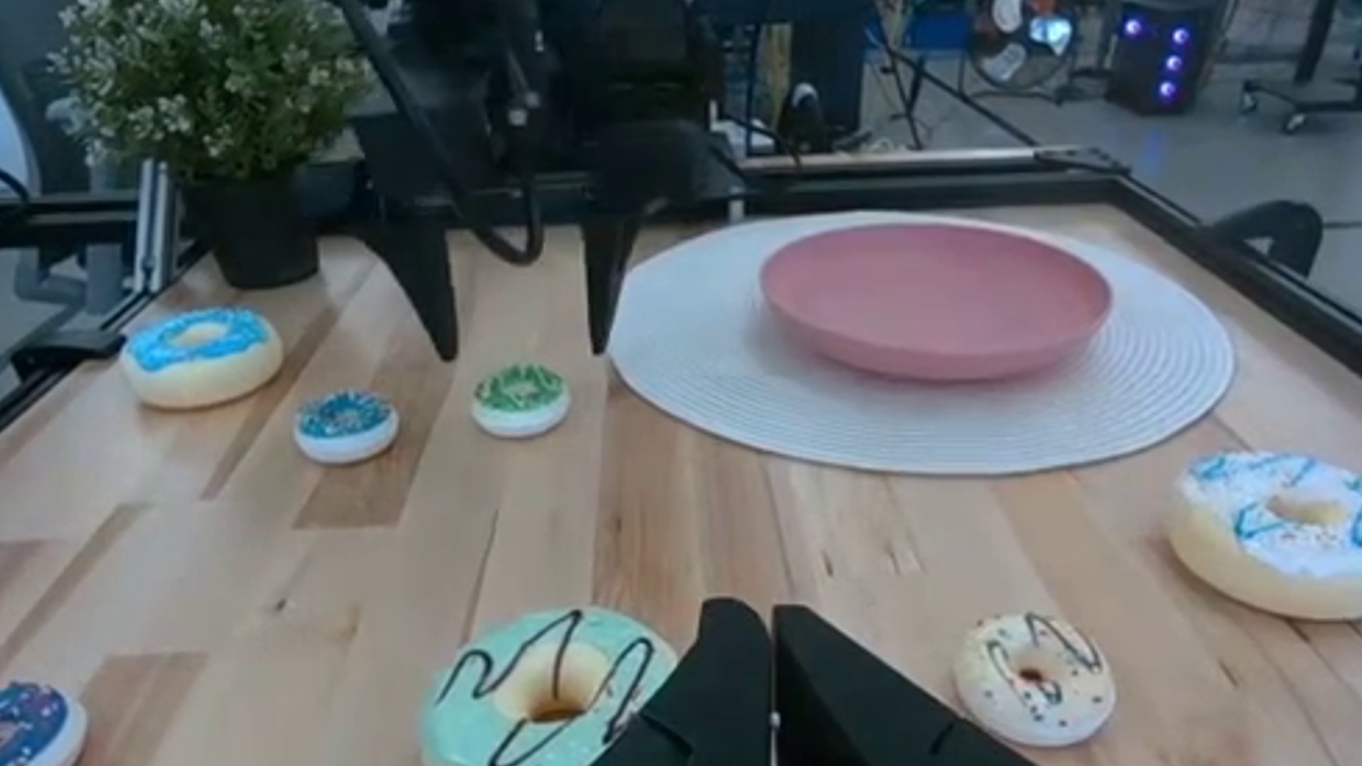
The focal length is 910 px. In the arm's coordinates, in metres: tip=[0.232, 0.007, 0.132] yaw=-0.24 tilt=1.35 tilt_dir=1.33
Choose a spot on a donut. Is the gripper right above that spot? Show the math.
Donut: pixel (522, 396)
Going straight down, the gripper lands: below the image
Gap right in the image ≈ -0.089 m
Gap up in the image ≈ 0.321 m
Image right, in the arm's axes = (cos(yaw), sin(yaw)) = (cos(-0.24), sin(-0.24)) = (0.971, -0.238)
Image up, in the arm's axes = (-sin(yaw), cos(yaw)) = (0.238, 0.971)
Move = gap right × image right + gap up × image up = -0.089 × (0.971, -0.238) + 0.321 × (0.238, 0.971) = (-0.010, 0.333) m
New position = tip + move = (0.232, 0.007) + (-0.010, 0.333) = (0.222, 0.340) m
Length of the move = √((-0.010)² + 0.333²) = 0.333 m
Lined up (within 0.02 m)? 0.333 ≥ 0.02, so no
